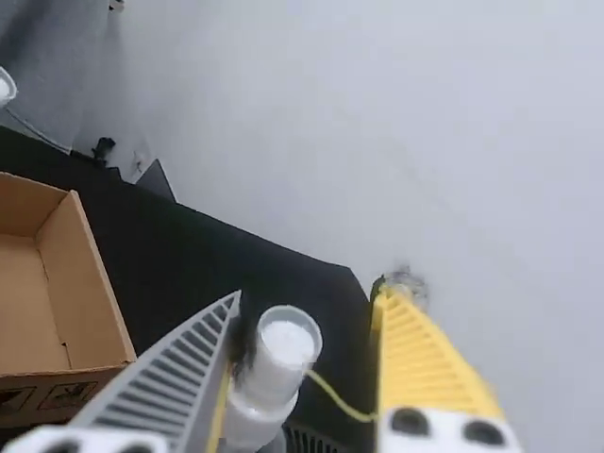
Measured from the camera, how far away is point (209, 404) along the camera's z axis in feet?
0.30

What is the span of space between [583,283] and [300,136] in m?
0.64

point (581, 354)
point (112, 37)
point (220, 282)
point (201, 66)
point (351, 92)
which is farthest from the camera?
point (112, 37)

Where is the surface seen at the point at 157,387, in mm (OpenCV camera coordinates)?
(-27, 33, 86)

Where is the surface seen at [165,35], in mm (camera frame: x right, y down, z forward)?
(-412, -607, 1405)

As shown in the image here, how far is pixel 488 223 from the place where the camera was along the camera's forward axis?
74.2 cm

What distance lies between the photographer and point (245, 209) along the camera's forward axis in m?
1.08

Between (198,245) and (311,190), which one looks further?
(311,190)

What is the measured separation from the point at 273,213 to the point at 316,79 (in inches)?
13.17

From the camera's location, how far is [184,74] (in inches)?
52.26

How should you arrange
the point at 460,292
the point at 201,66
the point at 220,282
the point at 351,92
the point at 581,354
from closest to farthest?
the point at 220,282, the point at 581,354, the point at 460,292, the point at 351,92, the point at 201,66

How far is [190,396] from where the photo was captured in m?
0.09

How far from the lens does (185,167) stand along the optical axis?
49.09 inches

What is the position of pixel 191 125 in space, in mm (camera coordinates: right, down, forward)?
(-298, -282, 1270)

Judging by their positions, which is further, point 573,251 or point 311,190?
point 311,190

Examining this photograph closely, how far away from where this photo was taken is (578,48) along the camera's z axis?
689 millimetres

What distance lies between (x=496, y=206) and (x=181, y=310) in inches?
22.61

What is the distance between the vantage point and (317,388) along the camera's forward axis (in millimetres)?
476

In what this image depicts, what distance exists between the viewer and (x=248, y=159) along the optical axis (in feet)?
3.64

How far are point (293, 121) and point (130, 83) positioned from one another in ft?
2.49

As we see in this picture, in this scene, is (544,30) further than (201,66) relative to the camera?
No

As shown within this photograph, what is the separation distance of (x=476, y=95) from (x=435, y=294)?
1.217 feet

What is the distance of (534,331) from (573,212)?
0.20 m
